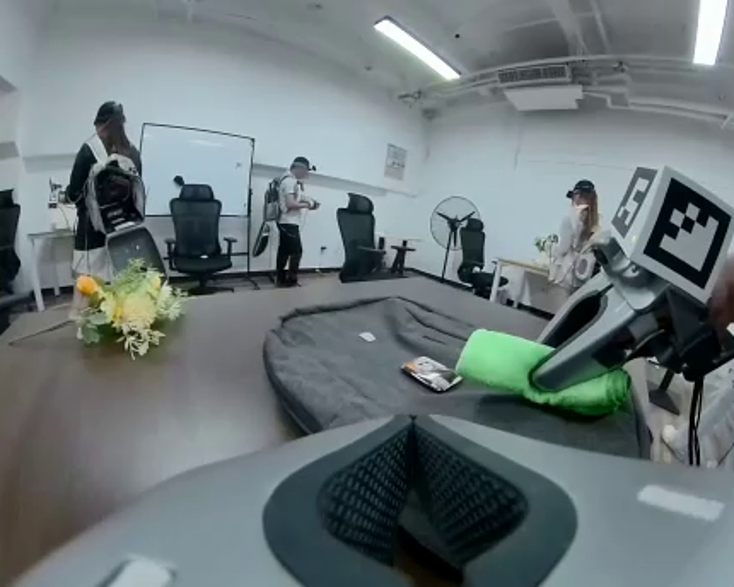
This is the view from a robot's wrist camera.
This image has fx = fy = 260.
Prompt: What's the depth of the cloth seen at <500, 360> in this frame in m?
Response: 0.19

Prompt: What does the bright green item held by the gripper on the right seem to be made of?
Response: Soft fabric

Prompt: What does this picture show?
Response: A wide-angle view of an office-like room shows a gripper holding a green cloth over a table with a dark grey fabric item and a bunch of flowers, while three people stand in the background.

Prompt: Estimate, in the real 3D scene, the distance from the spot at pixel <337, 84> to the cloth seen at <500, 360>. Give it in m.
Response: 3.94

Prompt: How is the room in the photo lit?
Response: It is brightly lit by long white ceiling lights.

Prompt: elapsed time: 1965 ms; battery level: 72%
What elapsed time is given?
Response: 1965 ms

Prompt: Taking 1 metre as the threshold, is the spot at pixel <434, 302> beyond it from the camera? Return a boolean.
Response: False

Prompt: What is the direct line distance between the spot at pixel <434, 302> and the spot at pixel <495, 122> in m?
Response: 3.95

